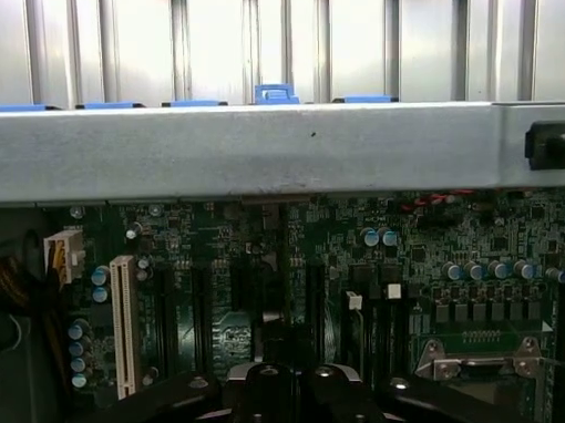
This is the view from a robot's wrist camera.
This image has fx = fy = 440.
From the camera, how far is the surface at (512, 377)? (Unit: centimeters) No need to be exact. 25 centimeters
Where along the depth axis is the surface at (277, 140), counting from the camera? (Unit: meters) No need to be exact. 0.08 meters
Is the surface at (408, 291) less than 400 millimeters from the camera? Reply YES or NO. YES
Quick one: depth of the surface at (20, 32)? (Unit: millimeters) 230 millimeters
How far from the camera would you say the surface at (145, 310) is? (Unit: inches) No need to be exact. 9 inches
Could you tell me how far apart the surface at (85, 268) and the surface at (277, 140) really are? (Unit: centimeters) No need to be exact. 19 centimeters
